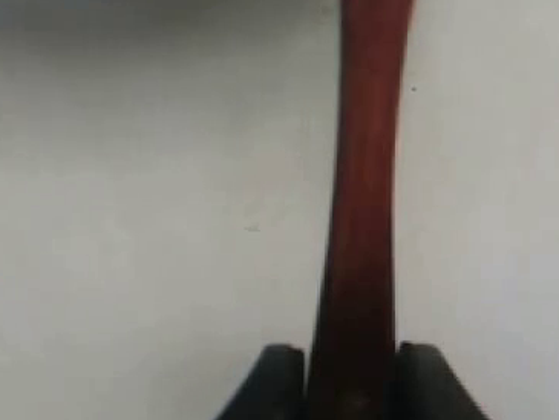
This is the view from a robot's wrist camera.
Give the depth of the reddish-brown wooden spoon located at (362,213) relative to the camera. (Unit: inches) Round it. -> approximately 4 inches
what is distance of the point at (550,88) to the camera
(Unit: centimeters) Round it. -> approximately 23 centimeters
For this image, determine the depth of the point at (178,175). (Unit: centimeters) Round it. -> approximately 22 centimeters
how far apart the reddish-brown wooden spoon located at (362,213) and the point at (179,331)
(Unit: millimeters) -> approximately 162 millimeters
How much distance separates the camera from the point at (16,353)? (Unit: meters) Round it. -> approximately 0.24 meters
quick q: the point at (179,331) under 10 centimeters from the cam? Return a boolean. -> false
